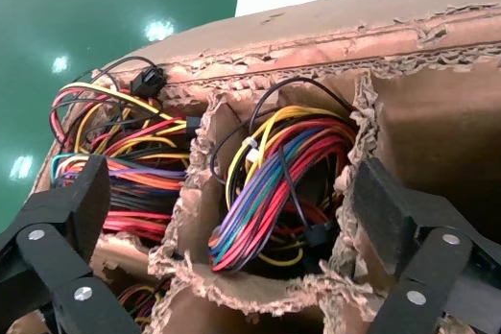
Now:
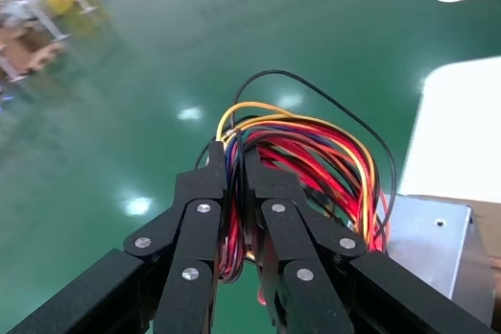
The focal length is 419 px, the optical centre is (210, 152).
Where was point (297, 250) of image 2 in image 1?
on the gripper
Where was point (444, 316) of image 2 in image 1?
on the gripper
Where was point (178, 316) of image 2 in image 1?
on the gripper
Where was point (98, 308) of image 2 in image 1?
on the gripper
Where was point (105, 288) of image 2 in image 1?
on the gripper
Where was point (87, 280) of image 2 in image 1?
on the gripper
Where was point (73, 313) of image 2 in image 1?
on the gripper
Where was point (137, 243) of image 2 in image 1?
on the gripper
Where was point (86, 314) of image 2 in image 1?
on the gripper
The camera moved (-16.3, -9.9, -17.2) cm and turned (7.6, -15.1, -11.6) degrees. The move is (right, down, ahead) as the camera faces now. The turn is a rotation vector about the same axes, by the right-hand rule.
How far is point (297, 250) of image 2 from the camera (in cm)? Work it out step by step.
Same point in image 1: it moves with the camera, so can't triangulate
Estimated depth ≈ 10.4 cm
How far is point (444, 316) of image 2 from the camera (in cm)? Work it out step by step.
Same point in image 1: it moves with the camera, so can't triangulate
Estimated depth ≈ 8.5 cm
